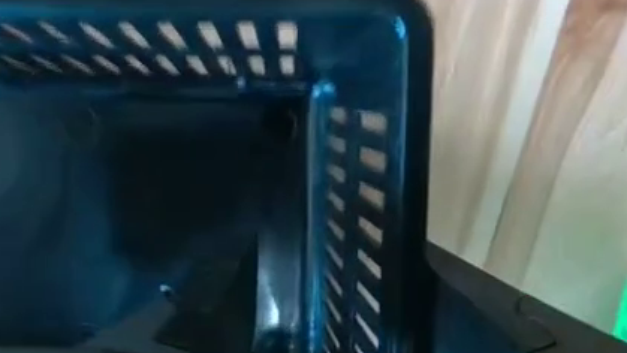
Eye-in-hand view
1. What's the range from the camera to the surface at (127,168) (cm)? Reply in plain English.
It's about 12.6 cm away.
2. Estimate the distance between the camera and the surface at (141,65). (Unit: cm) Reply in plain English.
10.4 cm.
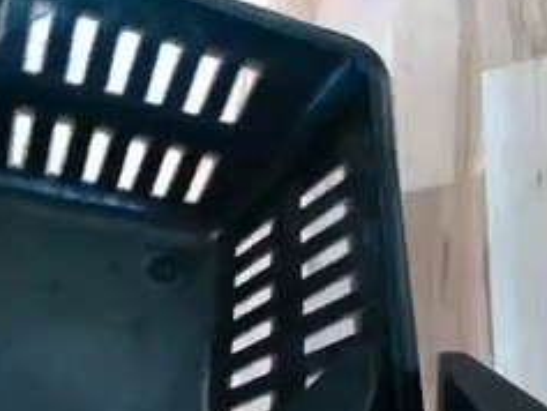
3. What's the range from the camera to the surface at (227,232) (cm)? Reply in plain English.
It's about 20.4 cm away.
4. Estimate the distance between the camera and the surface at (165,84). (Unit: cm) Reply in plain English.
16.8 cm.
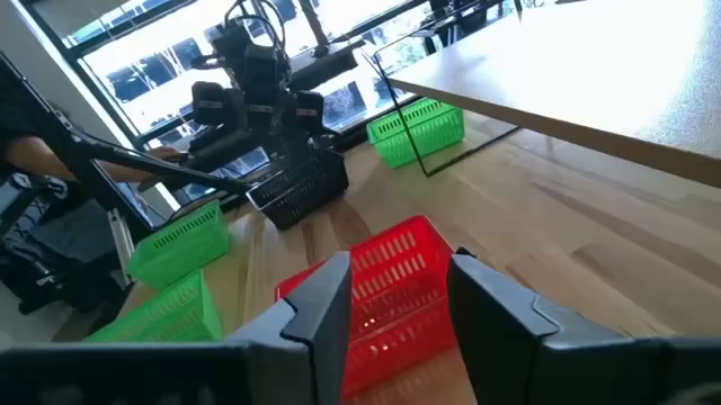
5. What's the range from the camera to the surface at (549,25) (cm)? Reply in plain English.
It's about 35.8 cm away.
6. Estimate the distance between the camera and the surface at (118,96). (Unit: cm) Reply in plain English.
274.1 cm.
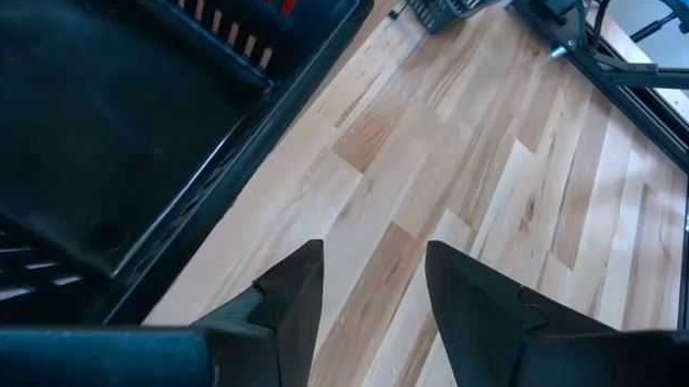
7. What's the range from the camera to the surface at (458,191) (cm)? Reply in plain English.
It's about 36.9 cm away.
8. Estimate the distance between the camera and the surface at (510,323). (Unit: cm) Reply in plain English.
6.2 cm.
